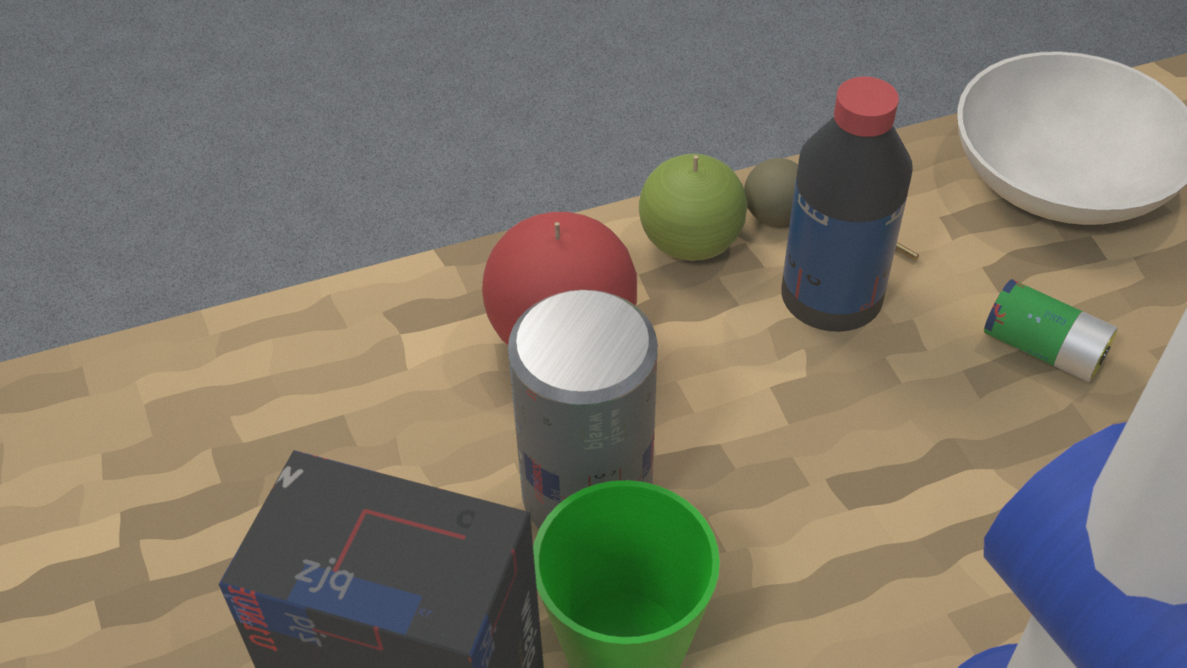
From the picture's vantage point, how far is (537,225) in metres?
0.707

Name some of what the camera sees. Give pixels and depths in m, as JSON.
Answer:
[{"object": "can", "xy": [582, 396], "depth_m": 0.577}, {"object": "cup", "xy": [626, 575], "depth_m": 0.638}]

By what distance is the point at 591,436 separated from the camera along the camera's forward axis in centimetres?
59.5

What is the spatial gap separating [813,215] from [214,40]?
199.9 cm

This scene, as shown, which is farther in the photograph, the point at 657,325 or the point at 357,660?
the point at 657,325

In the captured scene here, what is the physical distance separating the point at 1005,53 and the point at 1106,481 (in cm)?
213.9

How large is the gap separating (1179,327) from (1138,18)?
7.625 feet

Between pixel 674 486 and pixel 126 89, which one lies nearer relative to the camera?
pixel 674 486

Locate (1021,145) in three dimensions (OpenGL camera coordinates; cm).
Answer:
(26.7, 11.8, -84.8)

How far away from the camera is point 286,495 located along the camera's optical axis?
1.621 feet

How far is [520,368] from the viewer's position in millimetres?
587

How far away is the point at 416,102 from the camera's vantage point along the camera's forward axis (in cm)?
234.9

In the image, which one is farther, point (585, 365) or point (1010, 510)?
point (585, 365)

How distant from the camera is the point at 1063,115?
0.858m

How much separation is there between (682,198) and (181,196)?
1.627 metres

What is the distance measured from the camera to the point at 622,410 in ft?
1.929

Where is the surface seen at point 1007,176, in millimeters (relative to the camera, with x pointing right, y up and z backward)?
(253, 96, -830)

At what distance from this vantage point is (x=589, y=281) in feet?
2.265
